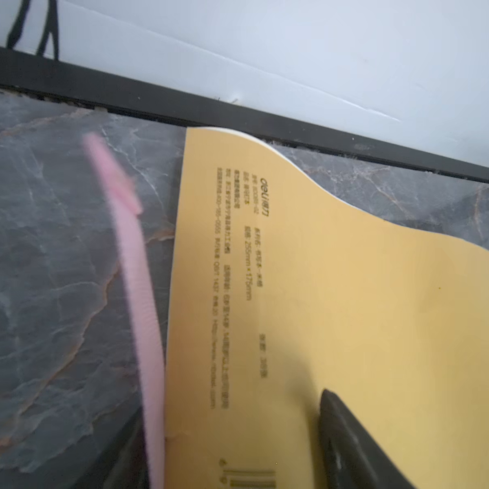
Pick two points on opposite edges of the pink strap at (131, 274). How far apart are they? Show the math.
Real size ≈ 10.8 cm
Edge pixels: (106, 145), (164, 439)
Apparent size = sqrt((164 - 106)^2 + (439 - 145)^2) = 300 px
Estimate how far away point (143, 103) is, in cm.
14.7
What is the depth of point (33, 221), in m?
0.097
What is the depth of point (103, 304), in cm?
10.0
